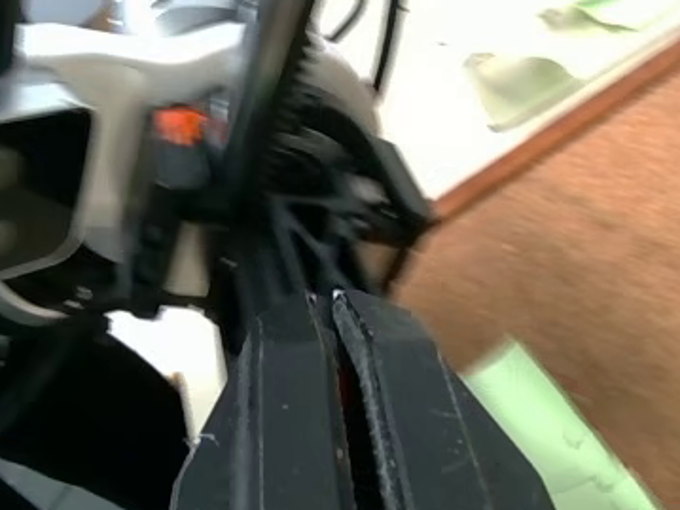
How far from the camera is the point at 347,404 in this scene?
80 millimetres

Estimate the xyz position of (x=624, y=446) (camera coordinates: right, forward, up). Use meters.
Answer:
(0.076, 0.212, -0.052)

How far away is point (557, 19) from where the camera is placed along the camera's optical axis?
0.401 metres

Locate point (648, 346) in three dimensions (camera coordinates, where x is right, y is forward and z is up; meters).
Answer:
(0.090, 0.230, -0.027)

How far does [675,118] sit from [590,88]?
5.2 centimetres

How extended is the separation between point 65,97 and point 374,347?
7.9cm

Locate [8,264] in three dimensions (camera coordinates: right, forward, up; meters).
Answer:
(-0.063, 0.136, -0.002)

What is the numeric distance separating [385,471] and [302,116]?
0.096 meters

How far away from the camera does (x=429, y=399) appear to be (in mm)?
71

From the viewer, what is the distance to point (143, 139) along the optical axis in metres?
0.152

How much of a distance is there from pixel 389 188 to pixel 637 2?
280 mm

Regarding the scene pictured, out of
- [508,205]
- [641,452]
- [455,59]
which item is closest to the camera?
[641,452]

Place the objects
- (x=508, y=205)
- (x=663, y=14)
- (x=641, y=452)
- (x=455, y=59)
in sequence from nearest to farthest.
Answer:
(x=641, y=452)
(x=508, y=205)
(x=663, y=14)
(x=455, y=59)

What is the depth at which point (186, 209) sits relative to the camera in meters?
0.137

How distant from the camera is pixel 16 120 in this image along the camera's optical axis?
118 millimetres

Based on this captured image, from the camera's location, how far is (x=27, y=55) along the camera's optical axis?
0.127 metres

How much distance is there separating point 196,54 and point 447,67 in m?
0.302

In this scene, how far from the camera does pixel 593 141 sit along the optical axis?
30.6 centimetres

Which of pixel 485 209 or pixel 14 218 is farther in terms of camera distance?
pixel 485 209

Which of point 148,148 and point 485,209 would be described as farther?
point 485,209

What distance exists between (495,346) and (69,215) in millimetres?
163

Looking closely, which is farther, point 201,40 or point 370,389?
point 201,40

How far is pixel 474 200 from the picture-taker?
320 millimetres
